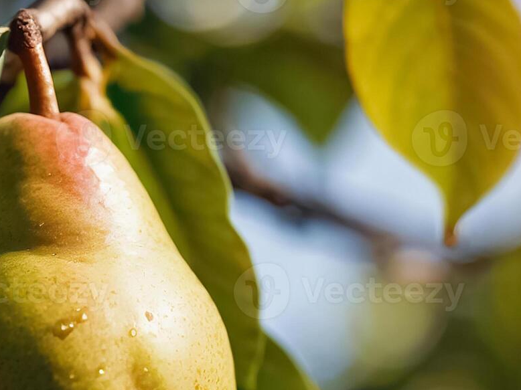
The offset in depth of the green leaf at pixel x=189, y=193 relative to the pear stem at pixel x=35, y=63 is 5 cm.
The z-distance from the camera to the ripe pear is 25 cm.
The picture puts pixel x=503, y=39 at a depth of 35 cm.
Pixel x=409, y=90 appears at a camera distance of 36 cm.
Pixel x=461, y=117 sits 36 cm from the camera.
A straight line from pixel x=175, y=204 to the ripe pear at pixel x=51, y=361 would be 9 cm long.
The distance between the lens and pixel x=175, y=204 is 34 cm.
